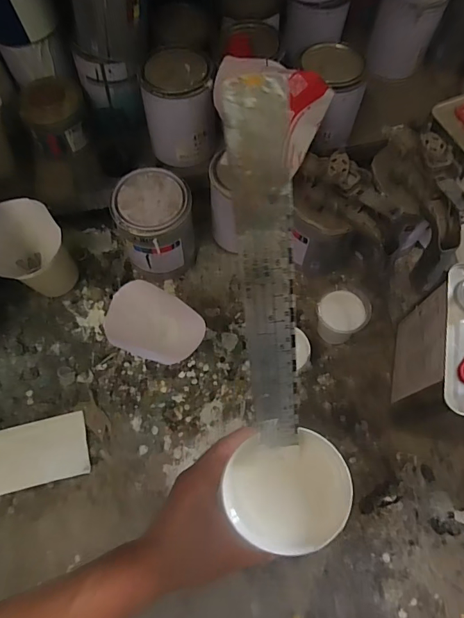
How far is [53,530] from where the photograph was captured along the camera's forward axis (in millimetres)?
514

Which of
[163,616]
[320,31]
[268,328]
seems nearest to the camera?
[268,328]

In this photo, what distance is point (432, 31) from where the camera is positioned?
70.5 centimetres

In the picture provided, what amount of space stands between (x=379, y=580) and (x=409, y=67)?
80.3cm

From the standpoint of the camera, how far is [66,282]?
0.62 meters

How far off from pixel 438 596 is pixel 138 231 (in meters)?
0.58

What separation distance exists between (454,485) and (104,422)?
1.533 feet

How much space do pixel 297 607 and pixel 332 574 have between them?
57 mm

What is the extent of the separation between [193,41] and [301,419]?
1.923 feet

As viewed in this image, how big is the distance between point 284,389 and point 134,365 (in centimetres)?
35.4

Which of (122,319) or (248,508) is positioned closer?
(248,508)

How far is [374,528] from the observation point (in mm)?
522

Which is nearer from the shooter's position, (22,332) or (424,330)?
(424,330)

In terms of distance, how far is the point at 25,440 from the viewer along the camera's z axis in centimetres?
55.1

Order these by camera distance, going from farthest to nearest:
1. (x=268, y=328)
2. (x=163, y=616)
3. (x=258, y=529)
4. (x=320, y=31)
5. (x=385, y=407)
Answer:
(x=320, y=31), (x=385, y=407), (x=163, y=616), (x=258, y=529), (x=268, y=328)

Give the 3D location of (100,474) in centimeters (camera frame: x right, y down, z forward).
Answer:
(-17.1, 21.6, 53.7)

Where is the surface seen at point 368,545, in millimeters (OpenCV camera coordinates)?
(168, 293, 515)

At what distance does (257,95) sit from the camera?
0.656 ft

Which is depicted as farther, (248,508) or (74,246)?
(74,246)

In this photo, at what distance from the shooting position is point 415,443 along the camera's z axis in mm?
559

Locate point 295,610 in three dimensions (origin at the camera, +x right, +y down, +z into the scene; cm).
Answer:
(7.4, 35.6, 48.9)

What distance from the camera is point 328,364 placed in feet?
1.98

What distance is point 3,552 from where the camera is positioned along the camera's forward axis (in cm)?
50.4
